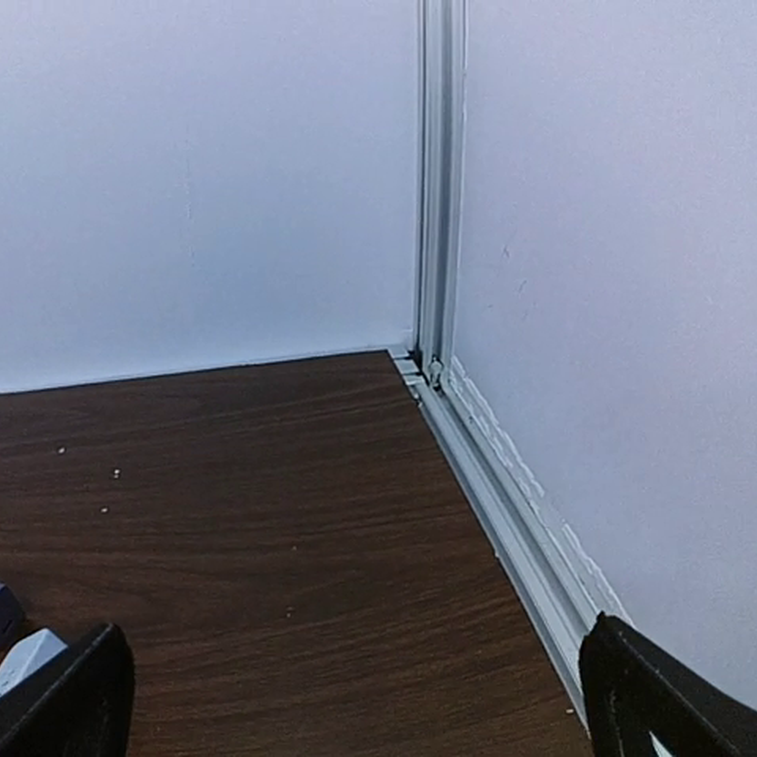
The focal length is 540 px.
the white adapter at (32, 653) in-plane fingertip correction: left by 12.8cm, down by 8.1cm
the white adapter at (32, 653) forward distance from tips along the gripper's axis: 4.5cm
